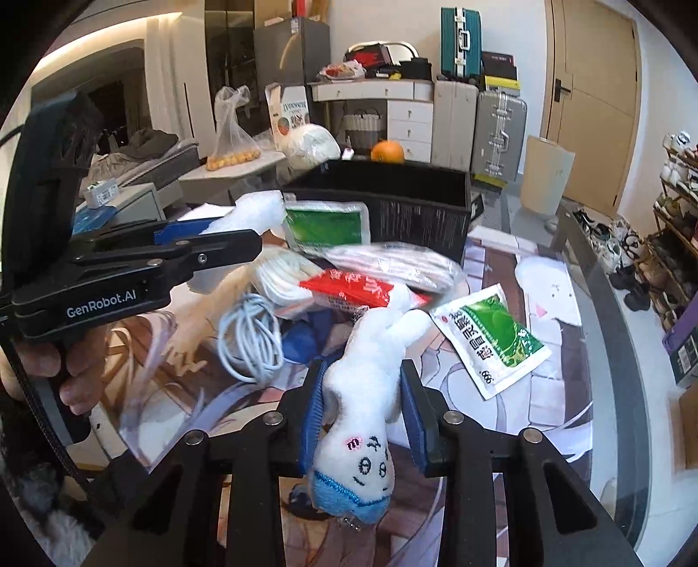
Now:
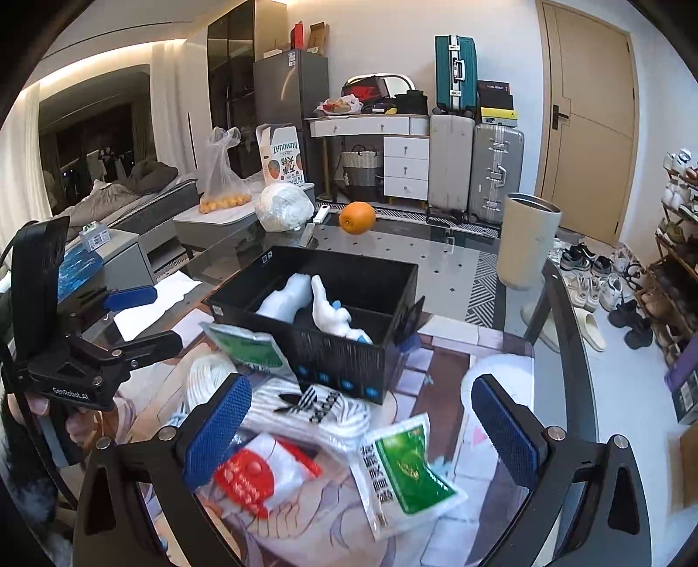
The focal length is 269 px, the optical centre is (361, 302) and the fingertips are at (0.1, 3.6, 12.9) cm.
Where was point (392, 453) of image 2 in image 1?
[481, 314]
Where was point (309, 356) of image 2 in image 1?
[392, 231]
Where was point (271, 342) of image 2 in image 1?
[361, 212]
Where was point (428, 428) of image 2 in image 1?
[503, 297]
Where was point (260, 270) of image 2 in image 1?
[320, 176]
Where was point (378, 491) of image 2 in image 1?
[476, 349]
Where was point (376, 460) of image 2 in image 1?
[468, 321]
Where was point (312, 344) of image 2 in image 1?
[400, 215]
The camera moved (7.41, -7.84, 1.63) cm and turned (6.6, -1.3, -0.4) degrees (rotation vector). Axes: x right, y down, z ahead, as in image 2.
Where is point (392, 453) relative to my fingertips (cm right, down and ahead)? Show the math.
In image 1: (481, 314)
Lens distortion: too large to triangulate
Estimated depth ≈ 17.3 cm
Right of the camera ≈ 2.3 cm
Down from the camera ≈ 11.0 cm
Offset = (right, down, depth) − fingertips = (2.3, 11.0, 17.3) − (0.1, 3.6, 12.9) = (2.2, 7.4, 4.4) cm
Between the fingers? no
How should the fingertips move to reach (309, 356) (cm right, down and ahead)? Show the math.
In image 1: (392, 231)
Lens distortion: small
With the camera's turn undone = (392, 231) rotated by (-6.6, 1.3, 0.4) degrees = (398, 263)
Parallax in y = 263 − 356 = -93 px
Pixels from centre = 263 − 302 = -39 px
Depth = (focal length × move down − pixels from centre × move ahead) ÷ parallax = (269 × (-7.84) − (-39) × 1.63) ÷ (-93) = (-2108.96 − (-63.57)) ÷ (-93) = -2045.39 ÷ (-93) = 22.0 cm
Right of the camera ≈ -4.5 cm
Down from the camera ≈ 4.6 cm
Offset = (right, down, depth) − fingertips = (-4.5, 4.6, 22.0) − (0.1, 3.6, 12.9) = (-4.6, 1.0, 9.1) cm
Between the fingers? no
